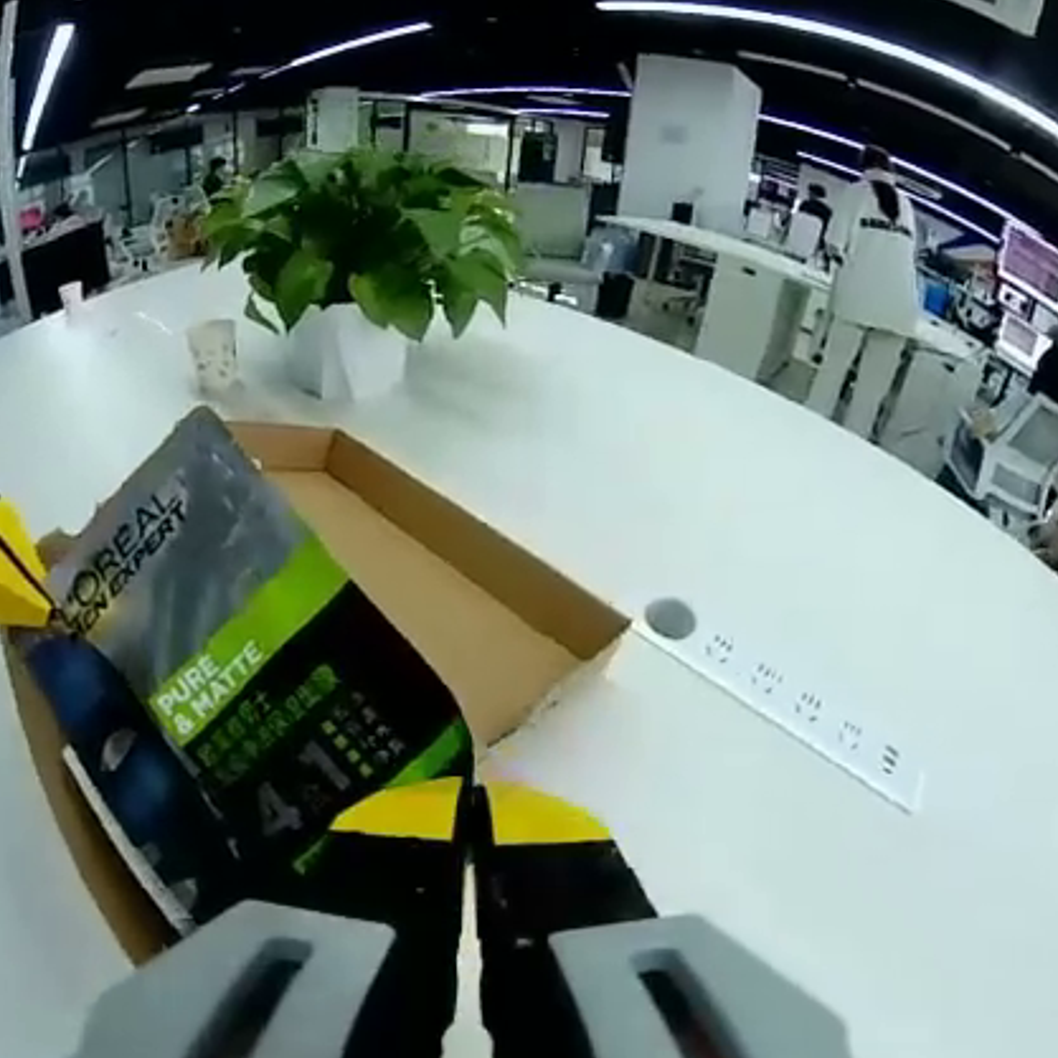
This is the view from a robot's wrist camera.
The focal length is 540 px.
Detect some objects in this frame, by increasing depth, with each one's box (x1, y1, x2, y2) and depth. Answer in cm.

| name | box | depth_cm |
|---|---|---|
| white power strip | [637, 622, 924, 814] | 31.4 |
| brown cardboard box | [8, 424, 627, 964] | 33.7 |
| green potted plant | [206, 150, 520, 398] | 47.6 |
| paper cup | [188, 320, 238, 396] | 61.0 |
| white office chair | [784, 211, 825, 259] | 375.2 |

